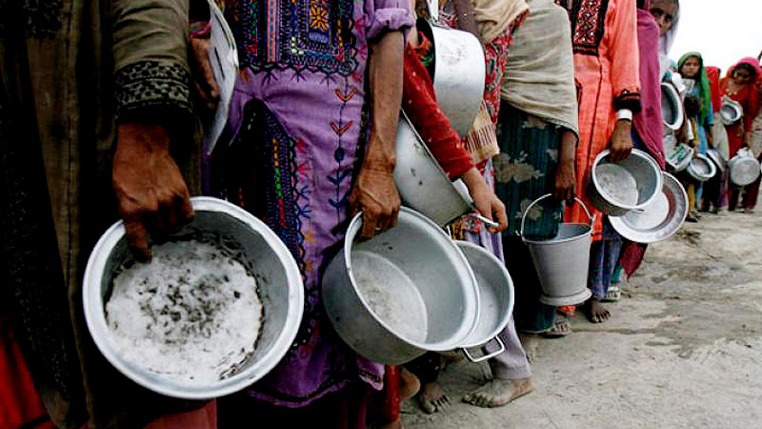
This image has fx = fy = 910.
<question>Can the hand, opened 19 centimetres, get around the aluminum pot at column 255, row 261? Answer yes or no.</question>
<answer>no</answer>
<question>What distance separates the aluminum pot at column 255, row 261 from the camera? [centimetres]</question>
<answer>approx. 138.9 centimetres</answer>
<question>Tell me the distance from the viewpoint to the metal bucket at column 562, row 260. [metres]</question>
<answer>approx. 2.369 metres</answer>
